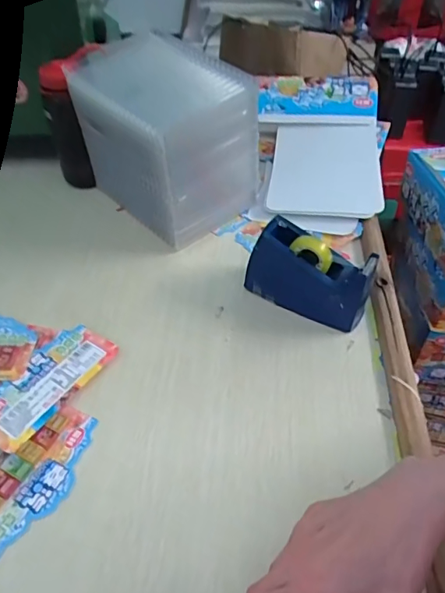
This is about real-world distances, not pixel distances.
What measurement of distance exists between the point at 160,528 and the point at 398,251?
23.39 inches

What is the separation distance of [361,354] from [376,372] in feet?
0.081

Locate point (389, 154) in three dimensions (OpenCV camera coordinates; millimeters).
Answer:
(387, -329, 1119)

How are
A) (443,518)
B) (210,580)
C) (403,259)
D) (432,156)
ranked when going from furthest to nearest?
(403,259), (432,156), (210,580), (443,518)

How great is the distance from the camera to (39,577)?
37.7 centimetres

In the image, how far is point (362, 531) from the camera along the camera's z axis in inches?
11.41

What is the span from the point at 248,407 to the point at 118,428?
128 millimetres

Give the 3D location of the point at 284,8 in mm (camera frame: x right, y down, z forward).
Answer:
(234, -1095, 1829)

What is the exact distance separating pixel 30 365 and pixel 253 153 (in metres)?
0.379

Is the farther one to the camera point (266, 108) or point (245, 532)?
point (266, 108)

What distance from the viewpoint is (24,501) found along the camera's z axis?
1.359ft

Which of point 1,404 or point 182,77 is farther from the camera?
point 182,77

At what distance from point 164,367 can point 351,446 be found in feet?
0.666

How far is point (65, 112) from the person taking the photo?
636 mm

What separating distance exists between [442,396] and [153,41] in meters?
0.713

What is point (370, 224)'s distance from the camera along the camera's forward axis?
2.122 feet

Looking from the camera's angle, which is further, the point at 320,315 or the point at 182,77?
the point at 182,77

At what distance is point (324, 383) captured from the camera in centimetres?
50.3

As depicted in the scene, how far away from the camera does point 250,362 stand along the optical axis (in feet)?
1.701

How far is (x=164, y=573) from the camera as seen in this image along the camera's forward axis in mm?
378

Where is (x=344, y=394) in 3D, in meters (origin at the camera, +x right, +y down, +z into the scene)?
(0.124, 0.100, 0.491)

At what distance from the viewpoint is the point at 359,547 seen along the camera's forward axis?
28.3 centimetres

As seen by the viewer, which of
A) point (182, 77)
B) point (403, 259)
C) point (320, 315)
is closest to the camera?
point (320, 315)
